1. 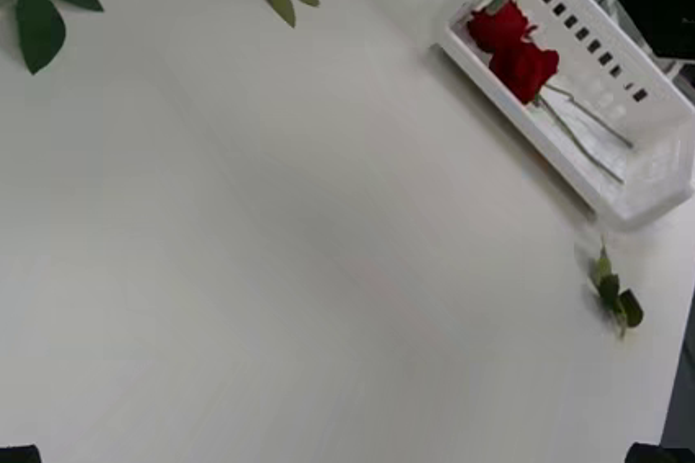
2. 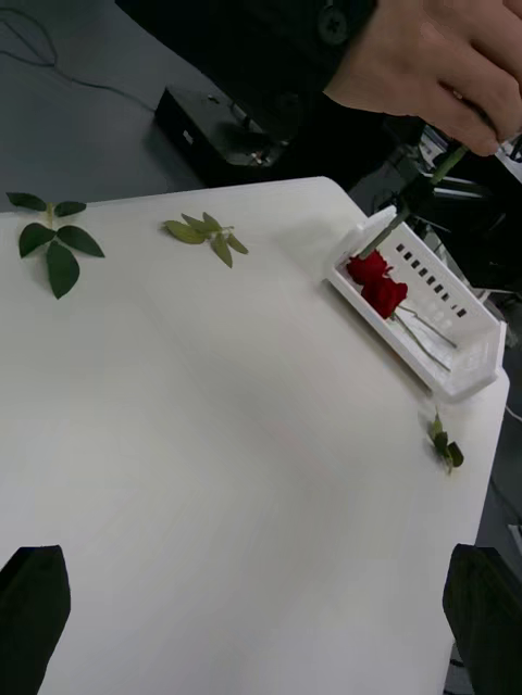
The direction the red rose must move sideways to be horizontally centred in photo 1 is left.
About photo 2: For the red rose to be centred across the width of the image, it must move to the left.
